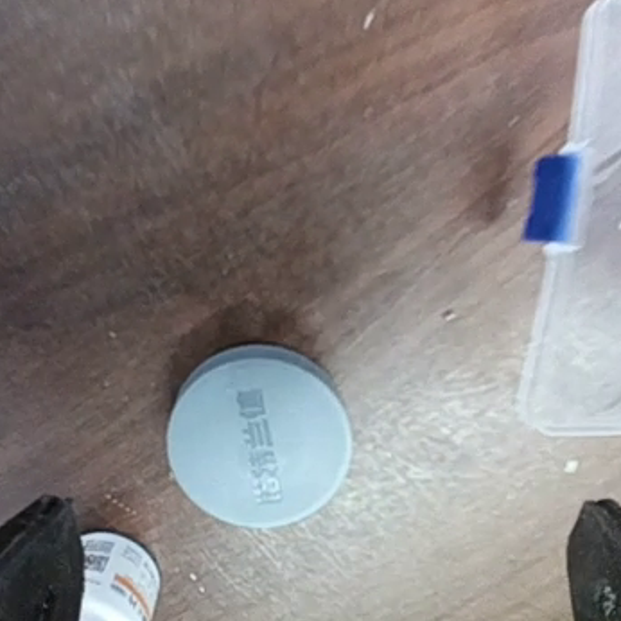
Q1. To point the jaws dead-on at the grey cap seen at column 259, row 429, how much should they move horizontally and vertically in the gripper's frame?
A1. Left 1.8 cm; down 2.7 cm

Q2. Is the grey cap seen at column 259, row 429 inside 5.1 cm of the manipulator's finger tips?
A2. No

